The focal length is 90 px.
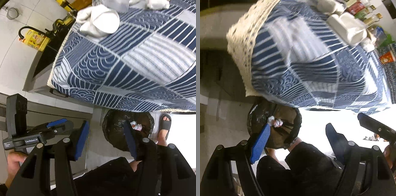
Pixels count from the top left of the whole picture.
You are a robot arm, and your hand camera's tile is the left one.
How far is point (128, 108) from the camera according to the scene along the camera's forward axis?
31.4 cm

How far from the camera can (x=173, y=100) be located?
0.527ft

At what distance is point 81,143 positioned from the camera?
84 millimetres

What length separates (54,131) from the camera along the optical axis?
14.5cm

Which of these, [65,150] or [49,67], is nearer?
[65,150]

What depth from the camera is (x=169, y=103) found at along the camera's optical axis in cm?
21.0

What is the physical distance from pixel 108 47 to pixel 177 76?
11.4 centimetres

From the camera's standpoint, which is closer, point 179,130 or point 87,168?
point 179,130

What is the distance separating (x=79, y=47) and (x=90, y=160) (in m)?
1.314

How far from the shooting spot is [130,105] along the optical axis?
29.6cm

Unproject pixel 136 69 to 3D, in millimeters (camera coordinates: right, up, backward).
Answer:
(47, 36, -105)

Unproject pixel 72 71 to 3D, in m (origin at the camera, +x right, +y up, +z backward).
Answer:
(-0.053, 0.054, -0.179)

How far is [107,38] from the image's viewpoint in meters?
0.145

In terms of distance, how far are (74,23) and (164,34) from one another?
38.5 cm

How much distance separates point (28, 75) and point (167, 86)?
79.0 cm

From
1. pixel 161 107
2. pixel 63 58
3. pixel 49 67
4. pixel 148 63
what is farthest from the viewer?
pixel 49 67

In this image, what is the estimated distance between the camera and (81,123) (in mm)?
1063
